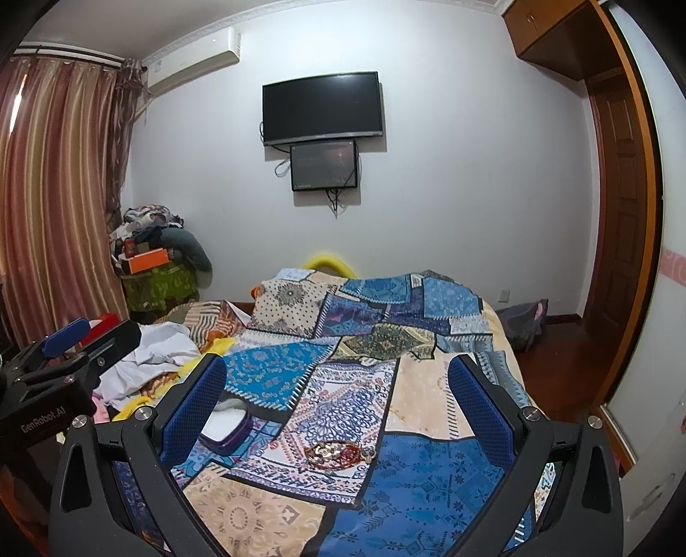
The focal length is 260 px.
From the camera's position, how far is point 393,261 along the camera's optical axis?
1.642m

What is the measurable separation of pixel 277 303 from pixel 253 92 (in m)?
1.506

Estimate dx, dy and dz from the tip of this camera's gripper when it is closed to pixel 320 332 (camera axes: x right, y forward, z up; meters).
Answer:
(-0.044, 0.650, -0.108)

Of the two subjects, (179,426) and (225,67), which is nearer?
(179,426)

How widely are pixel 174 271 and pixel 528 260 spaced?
2432mm

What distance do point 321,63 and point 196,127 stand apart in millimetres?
1002

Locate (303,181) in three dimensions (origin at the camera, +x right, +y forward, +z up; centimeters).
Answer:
(-18.1, 148.0, 60.1)

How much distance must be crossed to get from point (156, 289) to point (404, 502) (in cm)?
173.3

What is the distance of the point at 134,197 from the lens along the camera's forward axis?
175.6 centimetres

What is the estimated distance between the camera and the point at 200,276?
1.872m

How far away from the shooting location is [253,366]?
0.515m

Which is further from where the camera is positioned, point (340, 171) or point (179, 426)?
point (340, 171)

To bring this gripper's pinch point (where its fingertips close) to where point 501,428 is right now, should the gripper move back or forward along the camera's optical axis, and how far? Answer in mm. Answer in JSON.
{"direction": "back", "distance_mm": 64}

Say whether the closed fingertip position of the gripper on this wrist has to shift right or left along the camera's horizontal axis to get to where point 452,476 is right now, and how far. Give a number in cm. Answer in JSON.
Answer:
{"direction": "right", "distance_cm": 13.0}

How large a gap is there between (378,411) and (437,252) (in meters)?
1.409

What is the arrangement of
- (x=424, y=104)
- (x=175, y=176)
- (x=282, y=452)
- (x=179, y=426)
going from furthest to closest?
(x=175, y=176) → (x=424, y=104) → (x=282, y=452) → (x=179, y=426)

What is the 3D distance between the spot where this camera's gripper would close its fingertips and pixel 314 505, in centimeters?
19.8

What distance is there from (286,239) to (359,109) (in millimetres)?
946

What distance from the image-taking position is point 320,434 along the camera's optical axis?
0.314 m

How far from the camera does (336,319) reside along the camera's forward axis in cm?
82.8

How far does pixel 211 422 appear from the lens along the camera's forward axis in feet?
1.126

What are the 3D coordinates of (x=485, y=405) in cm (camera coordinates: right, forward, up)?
(5.6, 7.8, -4.5)

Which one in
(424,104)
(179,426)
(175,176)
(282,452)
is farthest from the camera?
(175,176)

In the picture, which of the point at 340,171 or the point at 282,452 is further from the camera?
the point at 340,171

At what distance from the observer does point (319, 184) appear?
58.11 inches

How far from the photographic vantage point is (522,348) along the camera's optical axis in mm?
1353

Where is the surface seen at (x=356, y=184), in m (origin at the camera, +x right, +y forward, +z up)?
(0.130, 1.452, 0.569)
